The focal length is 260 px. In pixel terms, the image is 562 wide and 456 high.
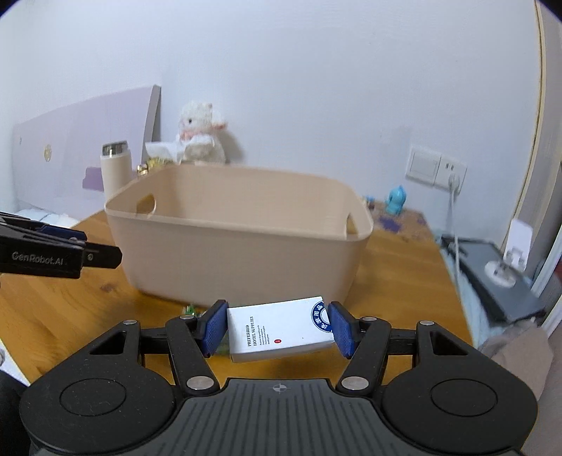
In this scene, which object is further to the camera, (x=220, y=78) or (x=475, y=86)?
(x=220, y=78)

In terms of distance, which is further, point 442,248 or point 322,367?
point 442,248

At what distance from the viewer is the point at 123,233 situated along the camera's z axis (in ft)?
0.775

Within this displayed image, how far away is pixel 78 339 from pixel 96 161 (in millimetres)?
866

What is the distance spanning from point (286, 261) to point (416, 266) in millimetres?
297

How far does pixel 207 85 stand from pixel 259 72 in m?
0.169

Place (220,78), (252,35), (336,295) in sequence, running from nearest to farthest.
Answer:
(336,295) < (252,35) < (220,78)

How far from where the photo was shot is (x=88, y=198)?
867 mm

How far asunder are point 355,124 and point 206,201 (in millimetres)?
446

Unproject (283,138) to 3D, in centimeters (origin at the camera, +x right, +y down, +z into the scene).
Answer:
(1.3, -30.1, 68.5)

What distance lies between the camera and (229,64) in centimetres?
61.1

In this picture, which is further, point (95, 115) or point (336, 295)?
point (95, 115)

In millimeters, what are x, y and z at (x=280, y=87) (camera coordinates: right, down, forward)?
(3, -432, 614)

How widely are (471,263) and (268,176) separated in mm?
516

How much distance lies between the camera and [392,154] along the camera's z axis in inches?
24.40

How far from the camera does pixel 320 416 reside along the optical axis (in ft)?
0.154

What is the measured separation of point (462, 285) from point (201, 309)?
530 mm

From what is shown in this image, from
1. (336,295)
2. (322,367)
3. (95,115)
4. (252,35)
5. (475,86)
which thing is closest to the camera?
(322,367)

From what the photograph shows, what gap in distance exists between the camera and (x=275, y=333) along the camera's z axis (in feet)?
0.423

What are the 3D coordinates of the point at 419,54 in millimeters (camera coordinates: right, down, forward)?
(356, -492, 462)

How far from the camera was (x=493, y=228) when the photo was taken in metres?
0.605

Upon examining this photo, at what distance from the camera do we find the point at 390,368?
241 millimetres

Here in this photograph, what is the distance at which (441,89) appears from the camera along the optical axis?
1.609ft
